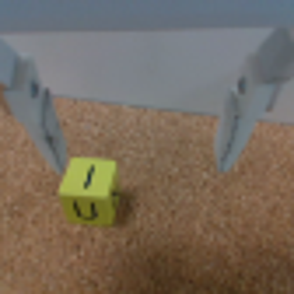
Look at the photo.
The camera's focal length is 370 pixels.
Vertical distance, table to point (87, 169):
1.5 in
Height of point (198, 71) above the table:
1.4 in
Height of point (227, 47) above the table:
2.4 in
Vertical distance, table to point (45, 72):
0.8 in
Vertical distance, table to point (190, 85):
0.9 in
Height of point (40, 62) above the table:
1.2 in
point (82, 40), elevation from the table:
2.2 in
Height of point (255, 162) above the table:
0.0 in
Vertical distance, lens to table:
9.3 in
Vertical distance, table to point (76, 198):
1.3 in
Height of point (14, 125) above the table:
0.0 in
